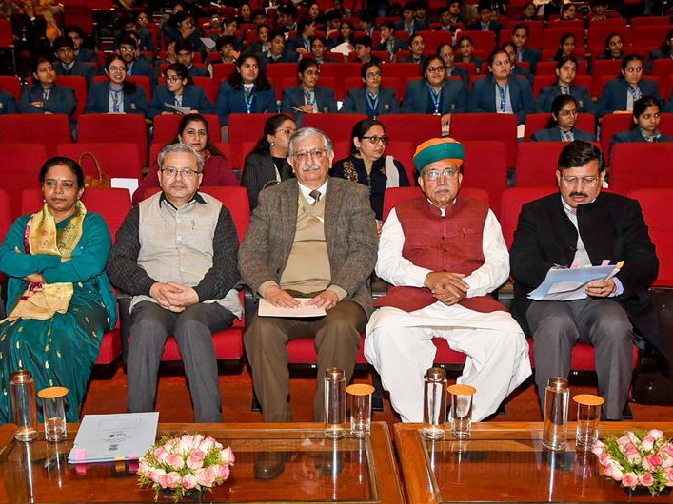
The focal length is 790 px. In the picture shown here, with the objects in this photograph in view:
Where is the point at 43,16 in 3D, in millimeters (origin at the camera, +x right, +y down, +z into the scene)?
(-3631, -2918, 9735)

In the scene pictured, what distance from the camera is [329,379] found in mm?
2172

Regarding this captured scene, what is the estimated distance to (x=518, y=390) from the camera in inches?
130

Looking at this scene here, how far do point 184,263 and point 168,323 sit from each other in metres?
0.30

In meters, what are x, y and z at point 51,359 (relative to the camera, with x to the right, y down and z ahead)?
(-1.02, 0.39, 2.81)

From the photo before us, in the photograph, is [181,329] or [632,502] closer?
[632,502]

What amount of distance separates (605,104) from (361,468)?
5.45m

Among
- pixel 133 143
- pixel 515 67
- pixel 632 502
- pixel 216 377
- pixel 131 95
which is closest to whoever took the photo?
pixel 632 502

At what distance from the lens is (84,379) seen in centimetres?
286

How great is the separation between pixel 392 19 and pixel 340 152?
6.67 metres

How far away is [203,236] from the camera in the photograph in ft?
10.3

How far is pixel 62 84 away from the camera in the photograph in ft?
23.0

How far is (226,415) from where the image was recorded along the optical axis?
3.14 meters

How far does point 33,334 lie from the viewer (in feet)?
9.29

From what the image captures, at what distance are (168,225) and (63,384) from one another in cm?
73

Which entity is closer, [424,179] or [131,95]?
[424,179]

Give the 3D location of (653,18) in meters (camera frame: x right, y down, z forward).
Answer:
(3.93, -2.89, 9.85)

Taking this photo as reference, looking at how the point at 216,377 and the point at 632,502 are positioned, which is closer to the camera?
the point at 632,502

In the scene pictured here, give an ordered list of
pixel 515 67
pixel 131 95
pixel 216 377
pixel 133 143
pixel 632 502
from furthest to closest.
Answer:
pixel 515 67, pixel 131 95, pixel 133 143, pixel 216 377, pixel 632 502

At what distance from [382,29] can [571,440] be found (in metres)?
7.63

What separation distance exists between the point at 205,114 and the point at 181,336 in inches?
122

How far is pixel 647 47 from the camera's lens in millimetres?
9125

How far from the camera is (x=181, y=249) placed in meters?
3.13
